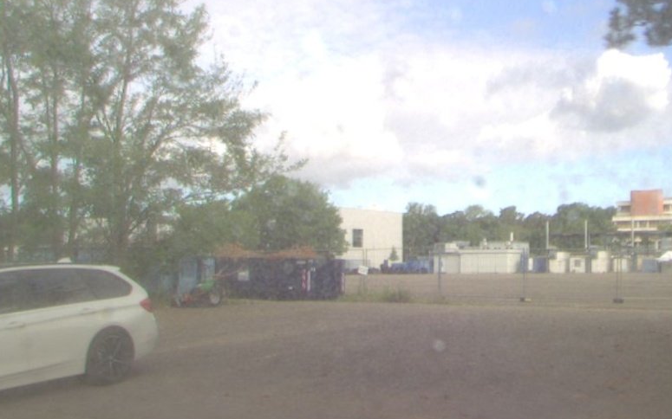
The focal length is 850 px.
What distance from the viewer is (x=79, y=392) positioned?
9.82 m

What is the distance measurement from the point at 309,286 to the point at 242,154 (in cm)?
1138

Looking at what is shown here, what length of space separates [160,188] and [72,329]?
15.2m

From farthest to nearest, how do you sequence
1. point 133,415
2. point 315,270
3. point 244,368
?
point 315,270, point 244,368, point 133,415

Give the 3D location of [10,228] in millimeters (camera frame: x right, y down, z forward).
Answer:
(-8582, 512, 23521)

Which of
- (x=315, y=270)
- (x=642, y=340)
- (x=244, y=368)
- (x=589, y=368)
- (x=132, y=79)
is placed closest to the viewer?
(x=589, y=368)

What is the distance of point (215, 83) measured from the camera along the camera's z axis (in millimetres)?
23999

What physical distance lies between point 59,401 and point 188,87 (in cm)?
1466

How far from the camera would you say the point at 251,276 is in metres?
33.3

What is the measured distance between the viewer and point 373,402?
862 cm

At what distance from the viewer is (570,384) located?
9.18 m

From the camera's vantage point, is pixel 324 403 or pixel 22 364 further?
pixel 22 364

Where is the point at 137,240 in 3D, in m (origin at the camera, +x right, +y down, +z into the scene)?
(-5.31, 0.84, 23.60)

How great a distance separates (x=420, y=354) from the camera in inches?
470

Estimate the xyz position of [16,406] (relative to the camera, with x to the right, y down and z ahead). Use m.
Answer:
(-3.32, 1.99, 9.11)

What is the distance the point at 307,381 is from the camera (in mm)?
9962

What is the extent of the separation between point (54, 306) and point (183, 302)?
14.6 metres

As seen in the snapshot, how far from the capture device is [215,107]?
2229cm

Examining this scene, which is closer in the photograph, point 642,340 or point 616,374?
point 616,374

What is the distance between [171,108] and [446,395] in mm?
14814

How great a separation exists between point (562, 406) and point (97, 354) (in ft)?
17.7

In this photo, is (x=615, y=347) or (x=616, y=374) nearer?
(x=616, y=374)

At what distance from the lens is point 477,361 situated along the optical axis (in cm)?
1103
